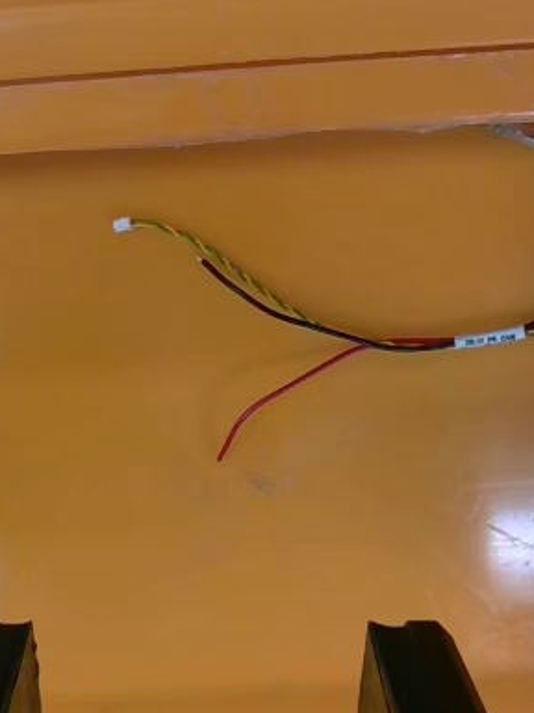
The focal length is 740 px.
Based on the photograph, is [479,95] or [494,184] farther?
[494,184]

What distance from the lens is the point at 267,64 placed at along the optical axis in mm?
159

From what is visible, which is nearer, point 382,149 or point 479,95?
point 479,95

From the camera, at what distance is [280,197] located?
235mm

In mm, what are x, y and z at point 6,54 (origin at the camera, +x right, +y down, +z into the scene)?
(-58, -67, 153)

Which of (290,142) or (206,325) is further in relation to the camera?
(206,325)

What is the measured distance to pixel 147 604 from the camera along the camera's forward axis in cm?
29.3

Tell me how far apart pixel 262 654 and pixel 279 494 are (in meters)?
0.075

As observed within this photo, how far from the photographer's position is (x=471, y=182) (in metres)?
0.240

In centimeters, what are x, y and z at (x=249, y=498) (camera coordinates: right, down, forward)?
(-0.7, 5.2, 27.8)

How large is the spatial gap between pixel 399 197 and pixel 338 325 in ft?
0.156

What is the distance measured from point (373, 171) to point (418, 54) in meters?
0.074

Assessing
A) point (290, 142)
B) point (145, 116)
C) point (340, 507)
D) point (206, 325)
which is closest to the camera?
point (145, 116)

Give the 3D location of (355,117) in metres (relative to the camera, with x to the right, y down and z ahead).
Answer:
(0.020, -0.055, 0.165)

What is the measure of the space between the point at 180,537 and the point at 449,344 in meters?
0.122

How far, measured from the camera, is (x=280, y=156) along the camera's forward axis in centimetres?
23.0

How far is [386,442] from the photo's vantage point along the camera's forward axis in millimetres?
275

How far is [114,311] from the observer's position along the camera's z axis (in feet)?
0.802

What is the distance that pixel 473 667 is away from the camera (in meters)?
0.321

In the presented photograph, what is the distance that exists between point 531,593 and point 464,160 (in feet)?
0.578

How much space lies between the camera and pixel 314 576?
0.968 feet

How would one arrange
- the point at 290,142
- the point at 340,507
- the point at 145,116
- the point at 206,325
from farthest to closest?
the point at 340,507 → the point at 206,325 → the point at 290,142 → the point at 145,116

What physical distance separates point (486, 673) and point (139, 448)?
0.176m
